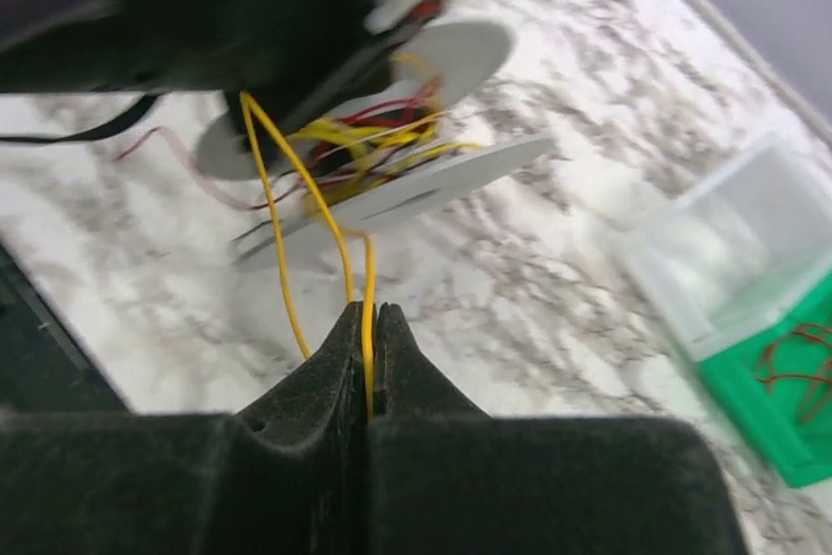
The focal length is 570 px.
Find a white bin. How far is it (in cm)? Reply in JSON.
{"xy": [727, 257], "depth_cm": 54.5}
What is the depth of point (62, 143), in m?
0.43
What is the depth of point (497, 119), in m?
0.54
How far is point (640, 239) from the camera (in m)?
0.48
